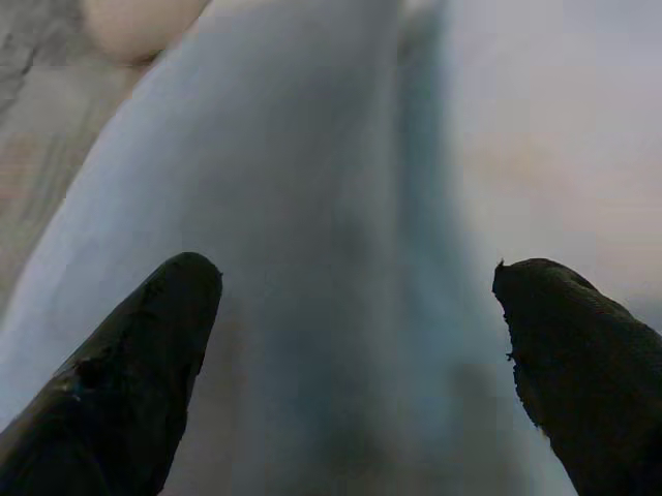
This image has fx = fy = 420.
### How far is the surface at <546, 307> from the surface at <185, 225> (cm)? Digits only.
11.8

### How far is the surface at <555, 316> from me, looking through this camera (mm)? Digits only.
79

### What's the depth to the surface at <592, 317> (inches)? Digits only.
2.9

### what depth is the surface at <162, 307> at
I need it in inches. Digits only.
3.0

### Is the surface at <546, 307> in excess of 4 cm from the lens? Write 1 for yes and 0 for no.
1

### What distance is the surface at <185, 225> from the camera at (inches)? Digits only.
6.0

